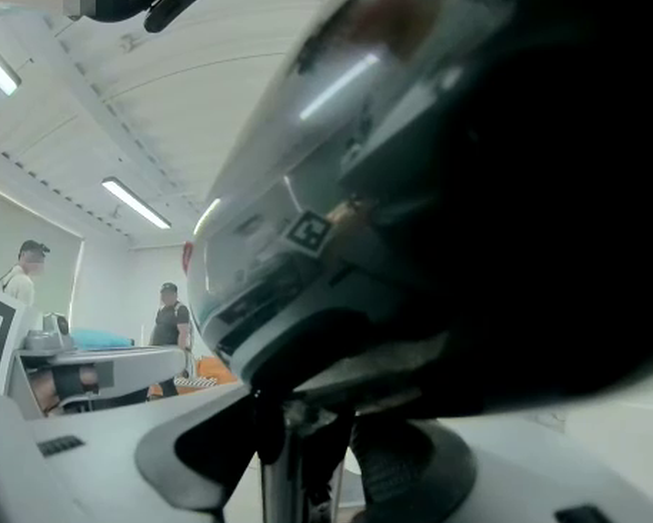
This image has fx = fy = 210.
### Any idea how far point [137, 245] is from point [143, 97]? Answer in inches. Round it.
133 in

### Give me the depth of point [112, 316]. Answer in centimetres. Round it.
278 cm

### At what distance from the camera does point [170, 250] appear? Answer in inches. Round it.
140 in

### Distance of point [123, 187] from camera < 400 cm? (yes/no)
yes

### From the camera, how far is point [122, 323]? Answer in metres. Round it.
2.98 m

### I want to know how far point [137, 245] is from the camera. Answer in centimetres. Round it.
344 cm

